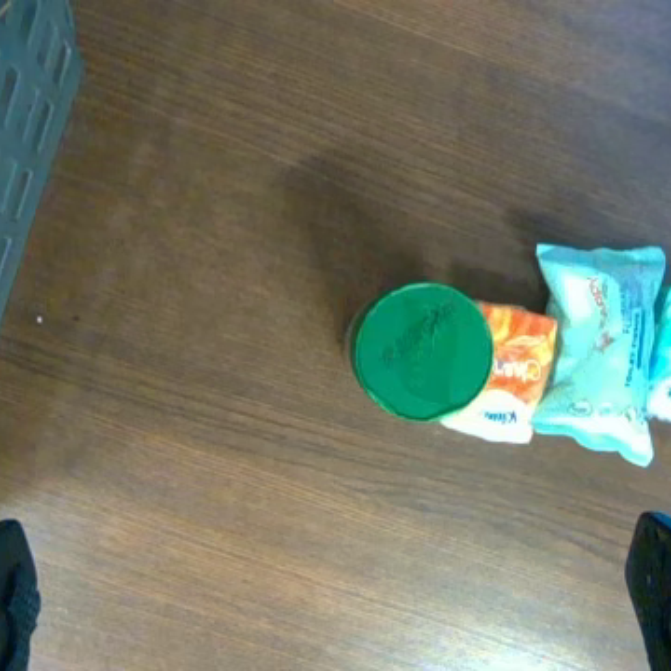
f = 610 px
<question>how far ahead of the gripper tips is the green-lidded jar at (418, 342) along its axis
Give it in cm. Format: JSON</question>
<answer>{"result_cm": 18.4}</answer>
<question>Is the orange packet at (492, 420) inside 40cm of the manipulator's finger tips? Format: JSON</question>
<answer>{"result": true}</answer>
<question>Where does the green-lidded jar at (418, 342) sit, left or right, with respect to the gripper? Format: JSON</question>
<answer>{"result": "right"}</answer>
